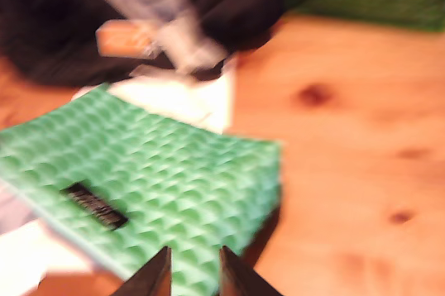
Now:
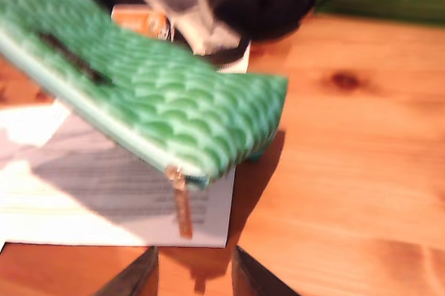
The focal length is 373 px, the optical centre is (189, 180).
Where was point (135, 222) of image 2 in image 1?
hidden
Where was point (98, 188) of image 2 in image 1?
hidden
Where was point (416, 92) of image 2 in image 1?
[374, 105]
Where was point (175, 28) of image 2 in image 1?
[160, 43]
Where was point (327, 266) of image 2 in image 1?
[295, 278]
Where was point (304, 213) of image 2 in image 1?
[278, 232]
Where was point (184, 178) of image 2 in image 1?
moved
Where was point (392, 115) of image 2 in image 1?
[352, 131]
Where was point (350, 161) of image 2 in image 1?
[315, 180]
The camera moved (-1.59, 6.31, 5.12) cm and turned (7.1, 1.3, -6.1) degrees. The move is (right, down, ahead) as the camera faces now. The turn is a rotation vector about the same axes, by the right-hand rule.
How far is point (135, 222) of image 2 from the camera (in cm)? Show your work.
Match in image 1: hidden, so can't triangulate
Depth by eye: about 26.4 cm
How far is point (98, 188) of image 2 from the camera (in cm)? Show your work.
Match in image 1: hidden, so can't triangulate
Depth by eye: about 29.7 cm
